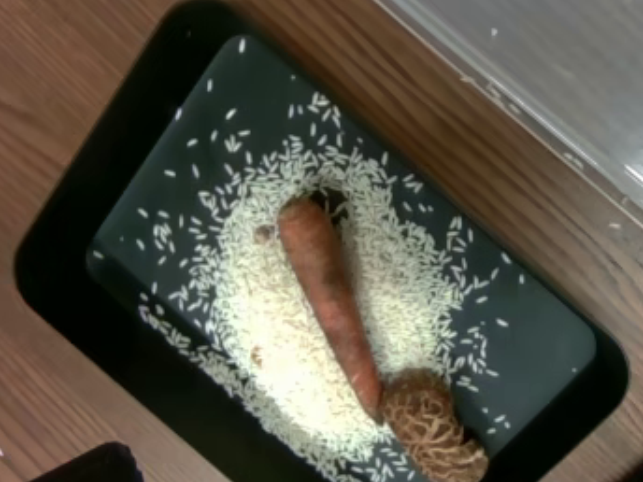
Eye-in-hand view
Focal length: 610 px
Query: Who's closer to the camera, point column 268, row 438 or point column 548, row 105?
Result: The nearer one is point column 548, row 105.
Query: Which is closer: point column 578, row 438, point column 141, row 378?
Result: The nearer one is point column 578, row 438.
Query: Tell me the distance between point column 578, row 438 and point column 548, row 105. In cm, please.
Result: I'd say 16.4 cm.
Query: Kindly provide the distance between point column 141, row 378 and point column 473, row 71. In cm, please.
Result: 24.2 cm
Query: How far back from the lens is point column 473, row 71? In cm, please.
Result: It's roughly 28.7 cm from the lens.
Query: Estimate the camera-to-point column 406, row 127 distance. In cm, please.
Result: That's 30.2 cm.
